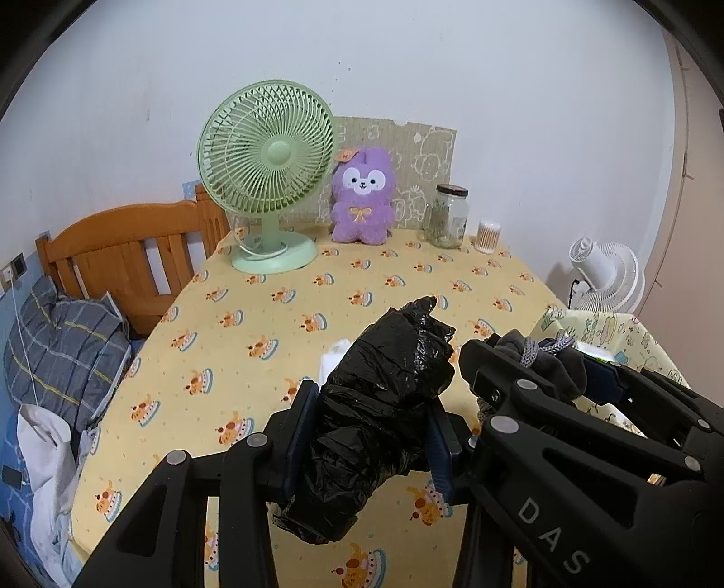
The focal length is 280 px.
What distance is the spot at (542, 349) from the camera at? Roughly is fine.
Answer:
11 centimetres
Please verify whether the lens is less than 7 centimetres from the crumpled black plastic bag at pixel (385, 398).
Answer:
no
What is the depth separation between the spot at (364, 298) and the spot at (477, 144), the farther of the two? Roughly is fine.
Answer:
14 centimetres
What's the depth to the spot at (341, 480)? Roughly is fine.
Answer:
8 centimetres
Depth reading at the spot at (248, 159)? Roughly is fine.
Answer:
31 centimetres
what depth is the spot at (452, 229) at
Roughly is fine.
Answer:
57 centimetres
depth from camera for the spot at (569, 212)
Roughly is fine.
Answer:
66 centimetres
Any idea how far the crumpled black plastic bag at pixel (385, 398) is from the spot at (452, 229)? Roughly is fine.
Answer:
56 centimetres
